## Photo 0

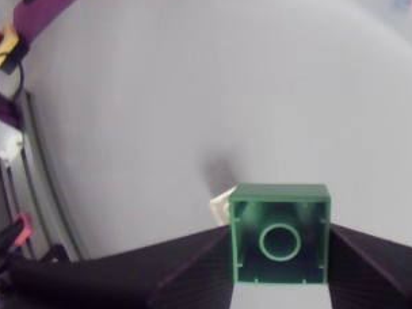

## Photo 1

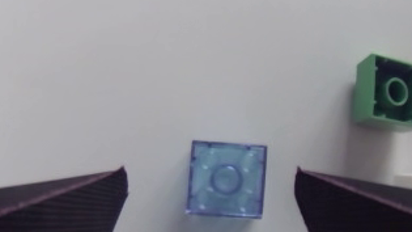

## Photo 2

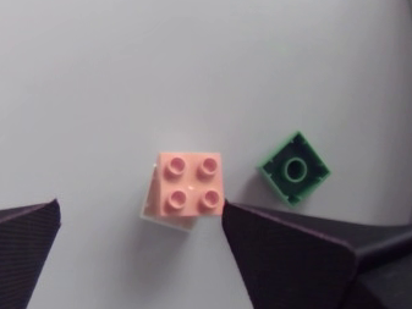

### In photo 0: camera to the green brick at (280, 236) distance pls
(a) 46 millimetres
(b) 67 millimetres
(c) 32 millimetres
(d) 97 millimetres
d

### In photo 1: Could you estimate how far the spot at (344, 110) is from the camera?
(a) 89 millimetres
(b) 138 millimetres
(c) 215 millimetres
b

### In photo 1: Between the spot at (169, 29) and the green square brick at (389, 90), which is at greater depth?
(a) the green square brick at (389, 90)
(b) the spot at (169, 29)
b

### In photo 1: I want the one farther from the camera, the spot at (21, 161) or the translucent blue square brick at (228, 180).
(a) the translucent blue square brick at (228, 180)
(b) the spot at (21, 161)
b

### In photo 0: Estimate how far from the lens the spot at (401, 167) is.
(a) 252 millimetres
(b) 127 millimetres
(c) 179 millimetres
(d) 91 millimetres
a

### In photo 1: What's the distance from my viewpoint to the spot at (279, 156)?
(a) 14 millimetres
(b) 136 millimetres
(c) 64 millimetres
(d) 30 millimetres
b

